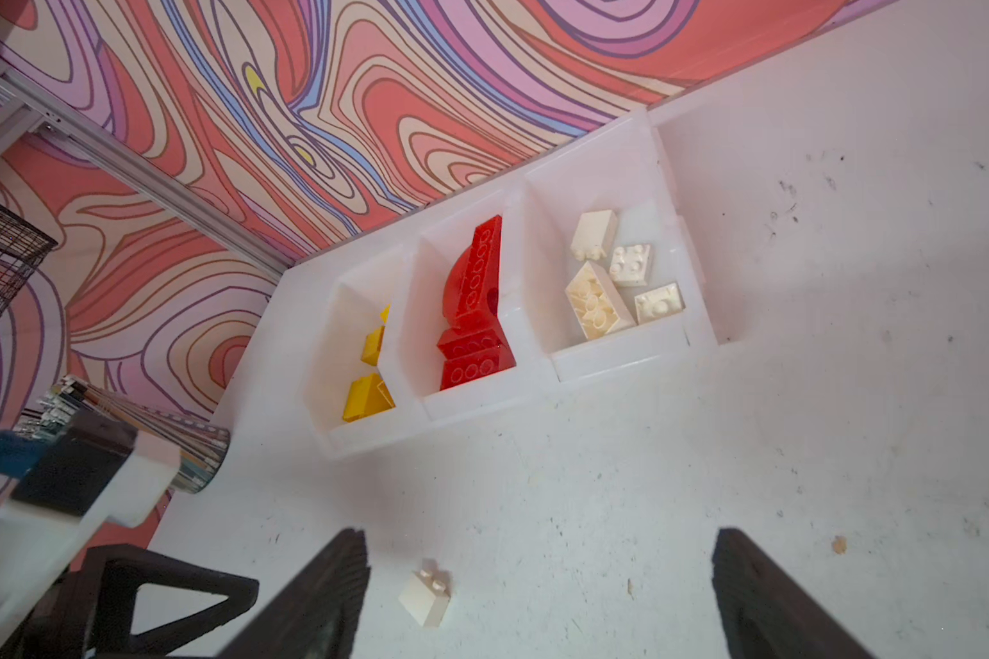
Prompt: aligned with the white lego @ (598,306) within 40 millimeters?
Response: No.

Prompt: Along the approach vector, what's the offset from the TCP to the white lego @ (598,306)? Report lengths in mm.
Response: 235 millimeters.

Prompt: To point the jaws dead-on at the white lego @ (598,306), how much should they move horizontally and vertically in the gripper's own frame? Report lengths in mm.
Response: Right by 54 millimeters, down by 62 millimeters.

